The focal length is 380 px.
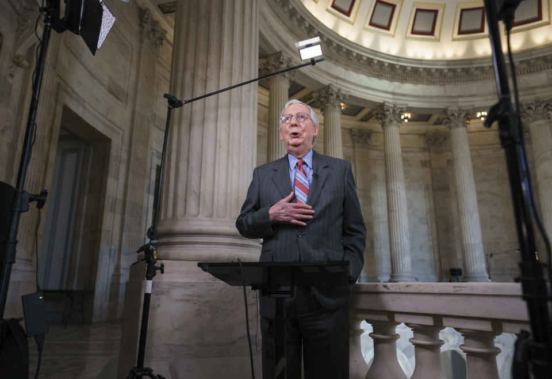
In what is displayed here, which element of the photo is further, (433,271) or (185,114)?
(433,271)

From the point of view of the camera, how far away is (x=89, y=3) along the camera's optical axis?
2436 mm

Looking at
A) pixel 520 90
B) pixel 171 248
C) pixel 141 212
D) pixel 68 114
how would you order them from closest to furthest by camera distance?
pixel 171 248, pixel 68 114, pixel 141 212, pixel 520 90

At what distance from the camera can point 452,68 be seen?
57.8 ft

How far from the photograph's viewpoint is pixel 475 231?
15.8 meters

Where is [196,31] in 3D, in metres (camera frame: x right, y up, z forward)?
(-0.98, 1.95, 4.73)

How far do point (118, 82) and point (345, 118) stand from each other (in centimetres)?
1228

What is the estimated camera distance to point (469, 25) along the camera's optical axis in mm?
18531

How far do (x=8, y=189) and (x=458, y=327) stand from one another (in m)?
2.73

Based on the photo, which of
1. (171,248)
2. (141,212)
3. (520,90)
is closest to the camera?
(171,248)

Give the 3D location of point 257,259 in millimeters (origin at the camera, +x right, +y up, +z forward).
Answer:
(-192, -717, 3936)

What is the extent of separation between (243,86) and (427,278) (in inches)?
677

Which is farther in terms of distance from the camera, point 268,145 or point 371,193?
point 371,193

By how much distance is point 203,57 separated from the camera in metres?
4.54

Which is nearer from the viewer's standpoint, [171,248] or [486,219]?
[171,248]

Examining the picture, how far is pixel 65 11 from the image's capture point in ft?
7.84

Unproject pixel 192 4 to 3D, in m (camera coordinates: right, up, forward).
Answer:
(-1.07, 2.37, 4.92)

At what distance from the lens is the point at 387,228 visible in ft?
63.1

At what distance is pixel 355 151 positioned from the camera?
19.7 metres

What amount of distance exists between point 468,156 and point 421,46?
619 centimetres

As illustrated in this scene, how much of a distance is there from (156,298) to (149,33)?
34.2 ft

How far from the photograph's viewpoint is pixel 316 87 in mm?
15547

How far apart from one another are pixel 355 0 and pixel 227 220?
635 inches
